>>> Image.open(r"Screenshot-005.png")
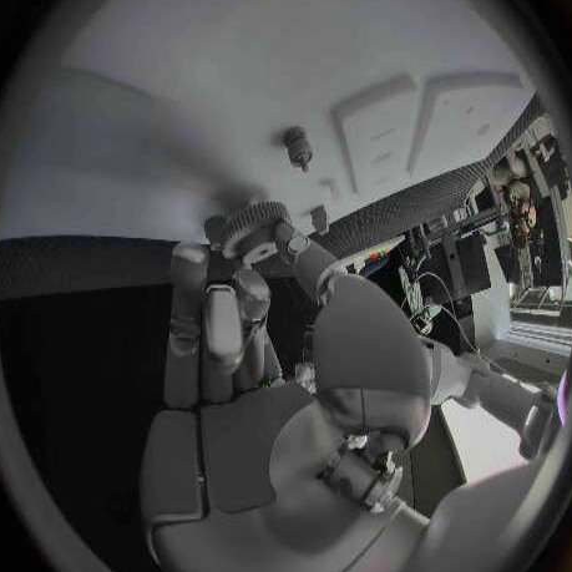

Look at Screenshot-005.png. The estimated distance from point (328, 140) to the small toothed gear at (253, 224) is 7 cm.
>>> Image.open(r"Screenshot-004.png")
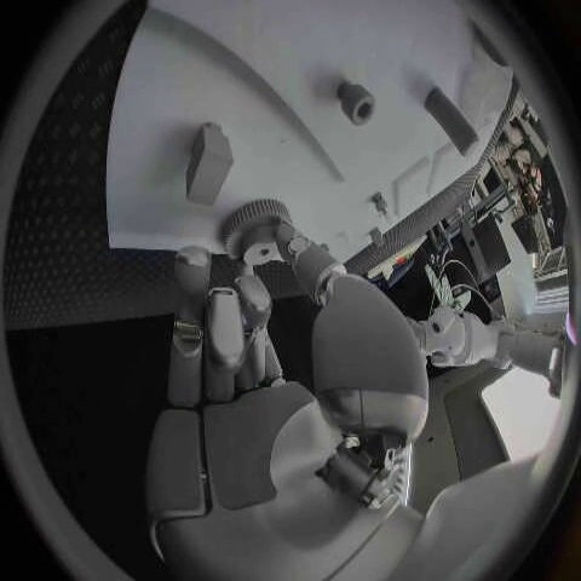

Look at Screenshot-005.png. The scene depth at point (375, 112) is 7 cm.
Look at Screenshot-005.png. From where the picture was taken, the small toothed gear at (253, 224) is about 11 cm away.
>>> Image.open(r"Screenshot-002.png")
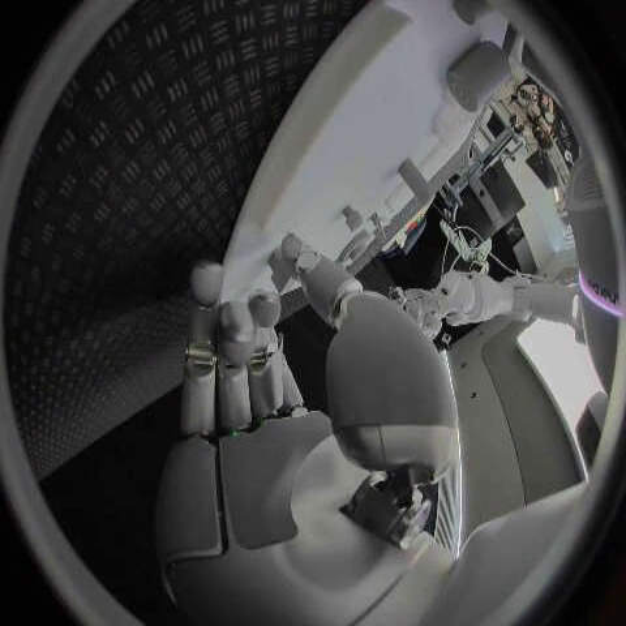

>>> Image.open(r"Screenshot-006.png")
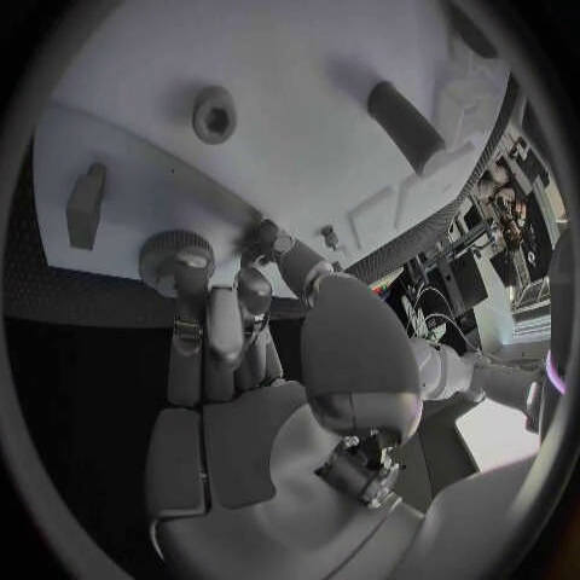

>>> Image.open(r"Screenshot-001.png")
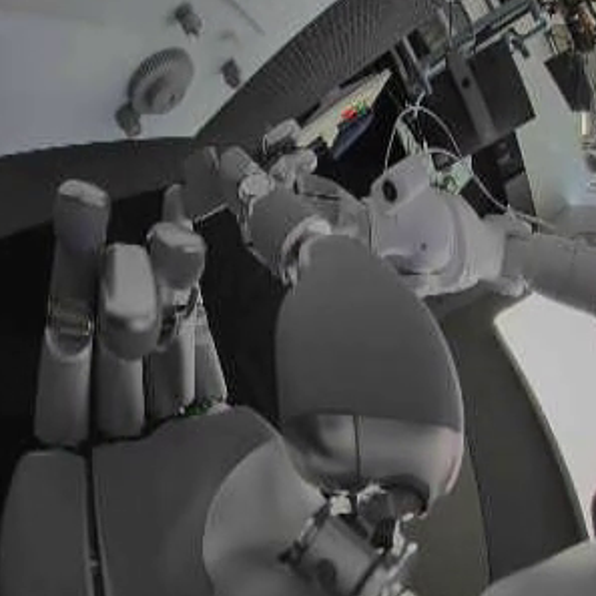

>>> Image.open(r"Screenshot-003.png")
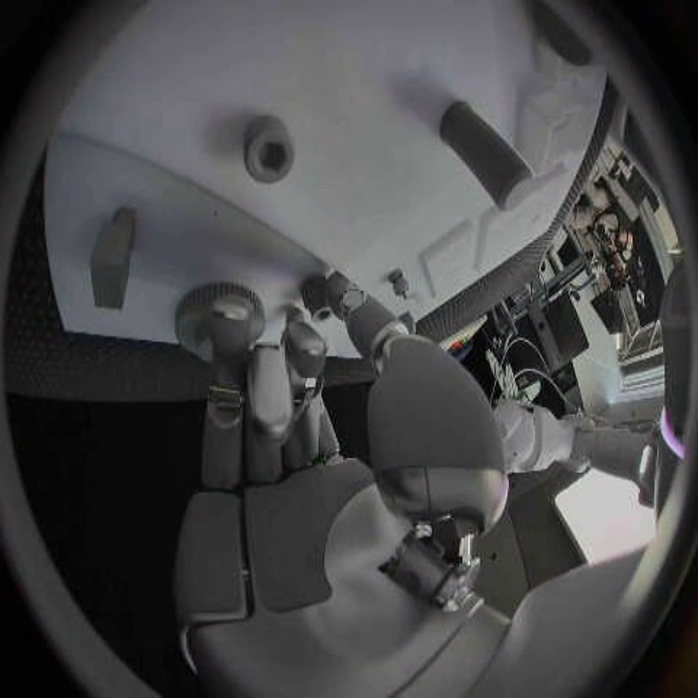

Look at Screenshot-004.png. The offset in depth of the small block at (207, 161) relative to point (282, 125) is -2 cm.
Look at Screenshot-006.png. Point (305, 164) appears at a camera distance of 8 cm.
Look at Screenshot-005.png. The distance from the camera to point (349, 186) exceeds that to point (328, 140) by 6 cm.
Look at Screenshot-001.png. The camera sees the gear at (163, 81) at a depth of 16 cm.
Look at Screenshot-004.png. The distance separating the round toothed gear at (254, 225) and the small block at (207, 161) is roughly 7 cm.
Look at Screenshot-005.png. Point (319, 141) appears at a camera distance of 9 cm.
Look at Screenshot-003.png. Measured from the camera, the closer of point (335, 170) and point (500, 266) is point (335, 170).
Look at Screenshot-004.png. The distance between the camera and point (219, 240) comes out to 13 cm.
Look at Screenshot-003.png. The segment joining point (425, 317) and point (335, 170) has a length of 30 cm.
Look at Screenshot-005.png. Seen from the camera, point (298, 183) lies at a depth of 13 cm.
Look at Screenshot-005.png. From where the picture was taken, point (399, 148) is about 10 cm away.
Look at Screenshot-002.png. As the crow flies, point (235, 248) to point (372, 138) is 10 cm.
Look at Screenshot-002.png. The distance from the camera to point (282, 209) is 8 cm.
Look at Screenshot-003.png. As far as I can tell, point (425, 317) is 33 cm from the camera.
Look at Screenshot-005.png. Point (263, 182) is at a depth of 12 cm.
